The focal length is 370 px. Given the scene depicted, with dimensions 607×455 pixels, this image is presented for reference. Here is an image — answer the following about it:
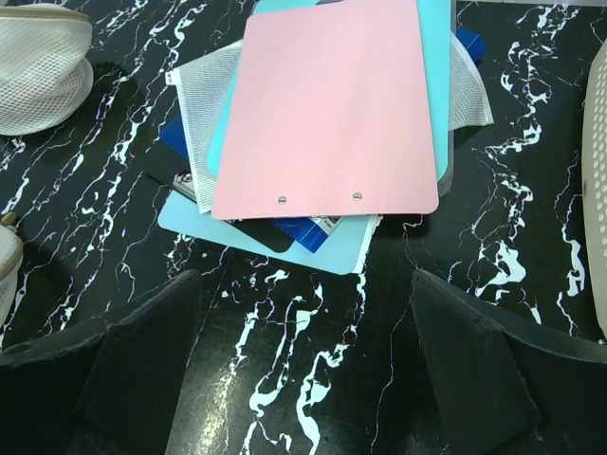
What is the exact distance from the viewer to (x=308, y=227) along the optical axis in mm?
360

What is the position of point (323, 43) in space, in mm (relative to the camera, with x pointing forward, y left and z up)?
(442, -20, 226)

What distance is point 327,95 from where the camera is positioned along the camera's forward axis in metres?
0.406

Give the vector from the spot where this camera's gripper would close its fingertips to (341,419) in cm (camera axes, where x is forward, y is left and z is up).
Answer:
(14.5, -2.9, -13.1)

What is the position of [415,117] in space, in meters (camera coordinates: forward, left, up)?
(0.373, -0.110, 0.116)

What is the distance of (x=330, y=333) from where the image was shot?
0.325 meters

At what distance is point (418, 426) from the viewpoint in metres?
0.285

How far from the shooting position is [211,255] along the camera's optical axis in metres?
0.374

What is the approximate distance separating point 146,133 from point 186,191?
0.121 m

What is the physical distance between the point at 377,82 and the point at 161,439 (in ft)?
1.264

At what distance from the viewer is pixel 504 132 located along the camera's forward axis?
1.261ft

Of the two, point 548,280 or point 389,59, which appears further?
point 389,59

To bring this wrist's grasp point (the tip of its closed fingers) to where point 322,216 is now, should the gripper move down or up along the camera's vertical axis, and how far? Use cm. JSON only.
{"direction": "up", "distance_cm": 3.3}

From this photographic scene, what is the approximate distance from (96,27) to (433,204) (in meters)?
0.584

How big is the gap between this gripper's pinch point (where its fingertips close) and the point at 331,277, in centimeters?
19.9

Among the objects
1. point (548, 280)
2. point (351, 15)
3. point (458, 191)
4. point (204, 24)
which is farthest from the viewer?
point (204, 24)

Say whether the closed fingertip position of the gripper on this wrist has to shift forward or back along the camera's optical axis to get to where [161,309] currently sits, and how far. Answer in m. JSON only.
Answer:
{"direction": "back", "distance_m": 0.038}

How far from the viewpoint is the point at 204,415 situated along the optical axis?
311 millimetres

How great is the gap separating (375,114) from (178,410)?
1.103 feet

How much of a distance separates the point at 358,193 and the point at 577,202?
203 mm

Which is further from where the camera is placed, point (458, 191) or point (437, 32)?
point (437, 32)

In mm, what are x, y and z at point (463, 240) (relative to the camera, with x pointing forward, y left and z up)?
(342, -144, -8)

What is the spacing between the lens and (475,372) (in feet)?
0.305

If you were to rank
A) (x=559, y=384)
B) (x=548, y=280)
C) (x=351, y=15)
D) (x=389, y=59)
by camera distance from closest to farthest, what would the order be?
(x=559, y=384) < (x=548, y=280) < (x=389, y=59) < (x=351, y=15)

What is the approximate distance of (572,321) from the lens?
0.299 metres

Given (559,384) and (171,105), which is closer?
(559,384)

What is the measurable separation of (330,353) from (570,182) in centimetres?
27.8
